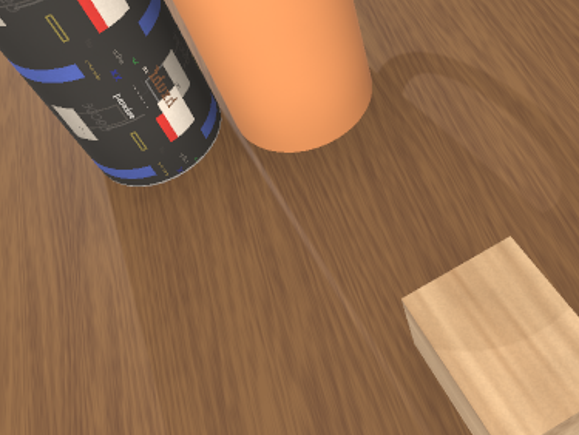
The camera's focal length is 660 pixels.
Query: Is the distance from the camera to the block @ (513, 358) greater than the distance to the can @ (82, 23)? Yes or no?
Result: No.
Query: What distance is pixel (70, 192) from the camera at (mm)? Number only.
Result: 331
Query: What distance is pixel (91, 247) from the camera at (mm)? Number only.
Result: 308
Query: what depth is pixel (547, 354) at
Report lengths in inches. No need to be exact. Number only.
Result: 7
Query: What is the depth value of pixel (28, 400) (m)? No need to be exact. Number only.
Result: 0.27
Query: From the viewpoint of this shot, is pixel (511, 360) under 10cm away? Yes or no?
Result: No.
